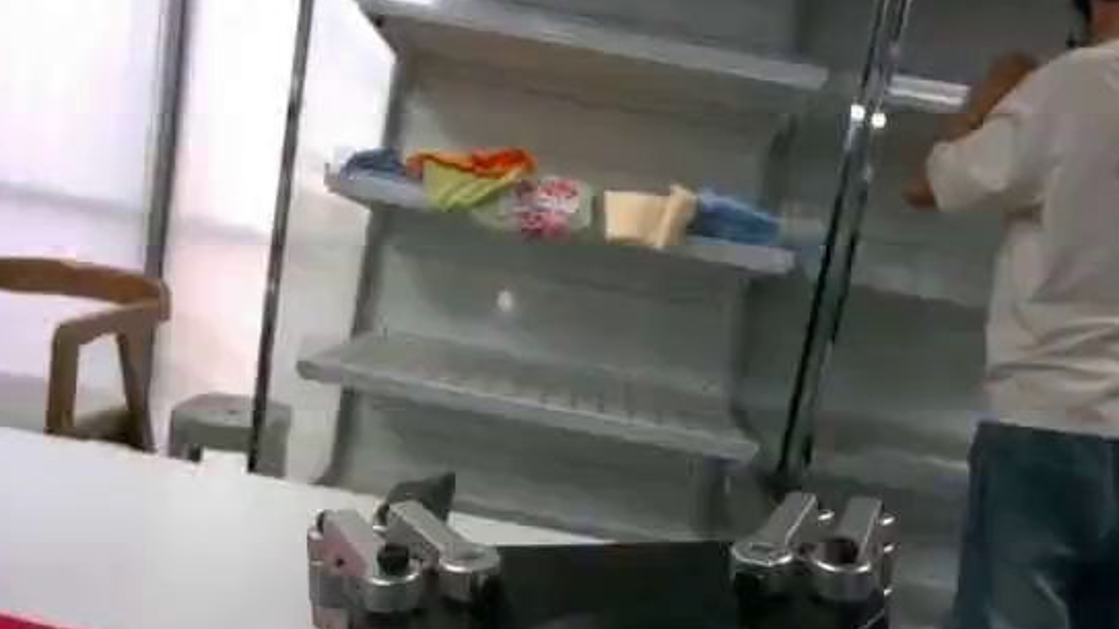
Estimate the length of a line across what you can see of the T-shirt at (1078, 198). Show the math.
Physical span ≈ 56.7 cm
Edges: (1078, 50), (1078, 432)
Span in pixels = 432 - 50 = 382 px
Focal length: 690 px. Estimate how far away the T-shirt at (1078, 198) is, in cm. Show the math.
Distance from the camera = focal length × physical span / span in pixels = 690 × 56.7 / 382 = 102.4 cm
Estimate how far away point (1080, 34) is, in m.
1.158
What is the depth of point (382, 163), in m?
1.339
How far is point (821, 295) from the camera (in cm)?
114.8
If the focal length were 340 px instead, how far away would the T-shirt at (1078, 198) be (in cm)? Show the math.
Distance from the camera = focal length × physical span / span in pixels = 340 × 56.7 / 382 = 50.5 cm
